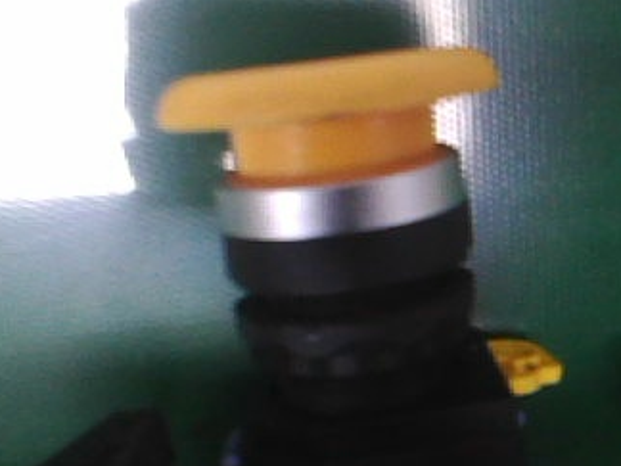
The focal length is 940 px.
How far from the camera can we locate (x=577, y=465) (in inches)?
5.61

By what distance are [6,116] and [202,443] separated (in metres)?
0.054

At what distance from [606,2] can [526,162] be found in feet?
0.084

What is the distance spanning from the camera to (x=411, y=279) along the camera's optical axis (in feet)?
0.332

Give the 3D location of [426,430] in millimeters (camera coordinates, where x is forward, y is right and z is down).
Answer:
(100, 12, 21)

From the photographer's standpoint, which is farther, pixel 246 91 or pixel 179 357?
pixel 179 357

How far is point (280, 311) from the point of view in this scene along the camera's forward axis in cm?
10.3

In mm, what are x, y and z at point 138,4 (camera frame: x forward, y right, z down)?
(134, -23, -31)

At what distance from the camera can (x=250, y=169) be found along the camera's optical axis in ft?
0.355

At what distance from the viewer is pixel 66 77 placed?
5.33 inches

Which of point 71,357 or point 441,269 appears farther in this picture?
point 71,357

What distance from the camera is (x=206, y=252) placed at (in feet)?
0.454

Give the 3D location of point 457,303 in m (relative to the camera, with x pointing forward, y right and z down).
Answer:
(0.102, 0.016, 0.008)

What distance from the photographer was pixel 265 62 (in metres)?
0.135

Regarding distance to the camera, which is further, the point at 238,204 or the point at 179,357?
the point at 179,357

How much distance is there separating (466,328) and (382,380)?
0.012m

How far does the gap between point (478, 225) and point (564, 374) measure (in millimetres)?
27

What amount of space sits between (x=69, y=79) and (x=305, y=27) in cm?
3.3

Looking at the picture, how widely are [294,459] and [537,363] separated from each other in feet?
0.153

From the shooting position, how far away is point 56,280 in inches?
5.47

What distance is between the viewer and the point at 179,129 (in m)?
0.102
